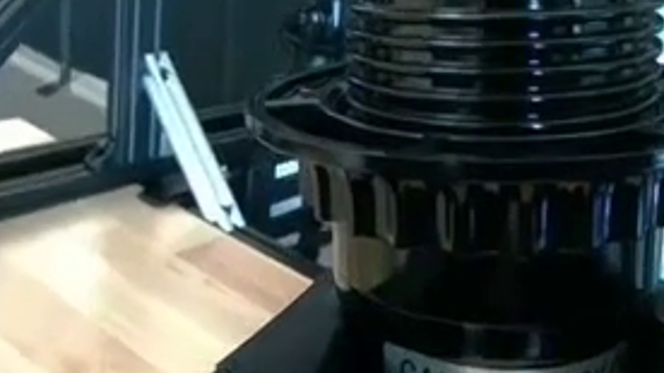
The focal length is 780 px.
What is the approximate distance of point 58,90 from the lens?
290.6 centimetres

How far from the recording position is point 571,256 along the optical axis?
0.253ft

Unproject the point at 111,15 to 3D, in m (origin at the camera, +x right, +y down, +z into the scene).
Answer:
(-0.165, -0.130, 0.614)

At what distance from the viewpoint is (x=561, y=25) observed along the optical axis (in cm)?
7.4

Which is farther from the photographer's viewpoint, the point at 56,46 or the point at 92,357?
the point at 56,46

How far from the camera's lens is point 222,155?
0.736m

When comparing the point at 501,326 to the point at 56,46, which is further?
the point at 56,46

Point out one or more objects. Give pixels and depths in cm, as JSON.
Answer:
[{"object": "black threaded socket", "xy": [494, 44], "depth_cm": 7.5}]

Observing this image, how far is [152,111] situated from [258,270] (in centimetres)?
16.6

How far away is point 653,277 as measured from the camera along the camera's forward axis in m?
0.084

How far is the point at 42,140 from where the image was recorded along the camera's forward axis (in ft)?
2.332

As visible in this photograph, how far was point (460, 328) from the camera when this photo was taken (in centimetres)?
8.0

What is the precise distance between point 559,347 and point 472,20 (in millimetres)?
35

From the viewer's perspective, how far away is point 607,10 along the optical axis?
0.244 feet

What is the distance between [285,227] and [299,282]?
190mm

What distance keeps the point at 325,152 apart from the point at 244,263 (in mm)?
515

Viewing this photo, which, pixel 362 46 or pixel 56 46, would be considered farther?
pixel 56 46

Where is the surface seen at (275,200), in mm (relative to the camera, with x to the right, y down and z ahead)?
(-52, 13, 757)
